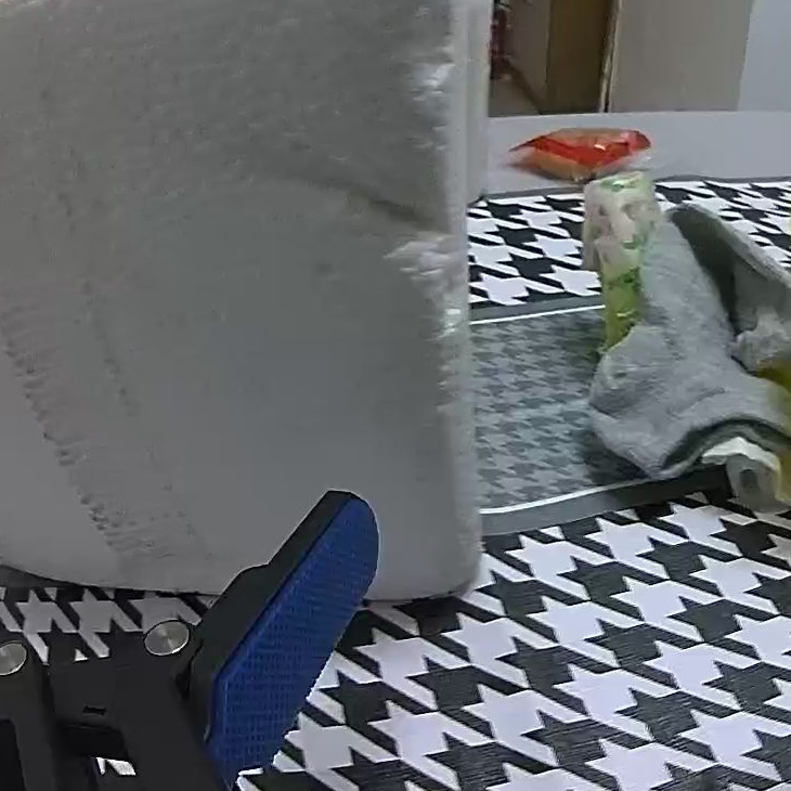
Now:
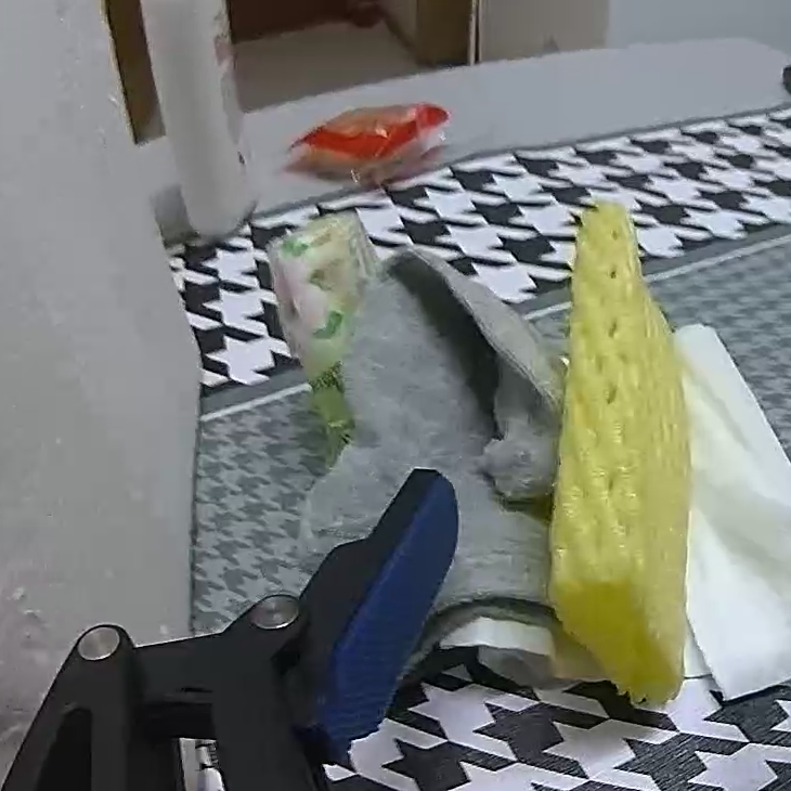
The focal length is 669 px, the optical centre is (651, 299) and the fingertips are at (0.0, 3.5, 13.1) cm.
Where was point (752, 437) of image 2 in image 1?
out of view
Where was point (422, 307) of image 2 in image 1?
[690, 244]
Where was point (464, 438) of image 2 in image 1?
[719, 330]
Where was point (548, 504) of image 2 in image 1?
out of view
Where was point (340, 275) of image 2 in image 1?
[640, 212]
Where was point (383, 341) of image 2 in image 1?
[670, 258]
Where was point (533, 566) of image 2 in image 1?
[776, 409]
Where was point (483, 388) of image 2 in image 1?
[729, 304]
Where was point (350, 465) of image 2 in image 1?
[643, 334]
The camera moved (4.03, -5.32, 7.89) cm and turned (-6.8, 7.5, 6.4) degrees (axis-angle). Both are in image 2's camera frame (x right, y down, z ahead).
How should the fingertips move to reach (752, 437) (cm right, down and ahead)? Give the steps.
Same point in image 1: out of view, so can't triangulate
Depth by eye ≈ 19.4 cm
Right of the camera = (x - centre x) * depth / focal length = (752 - 651) * 19.4 / 669 = 2.9 cm
Down from the camera = (y - centre y) * depth / focal length = (437 - 299) * 19.4 / 669 = 4.0 cm
From the fingertips = (right, down, depth) - fingertips = (2.9, 4.0, 19.4) - (0.0, 3.5, 13.1) = (2.9, 0.5, 6.3) cm
Between the fingers? no
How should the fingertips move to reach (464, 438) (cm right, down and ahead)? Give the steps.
Same point in image 1: (719, 330)
Lens distortion: small
With the camera's turn undone = (719, 330) rotated by (6.8, -7.5, -6.4) degrees = (630, 248)
Shift in y = 248 - 438 = -190 px
Pixels from centre = 248 - 299 = -51 px
Depth = (focal length * move down - pixels from centre * move ahead) / shift = (669 * (-5.32) - (-51) * 7.89) / (-190) = (-3559.08 - (-402.39)) / (-190) = -3156.69 / (-190) = 16.6 cm
Right of the camera ≈ -4.8 cm
Down from the camera ≈ 3.6 cm
From the fingertips = (right, down, depth) - fingertips = (-4.8, 3.6, 16.6) - (0.0, 3.5, 13.1) = (-4.8, 0.1, 3.5) cm
Between the fingers? no
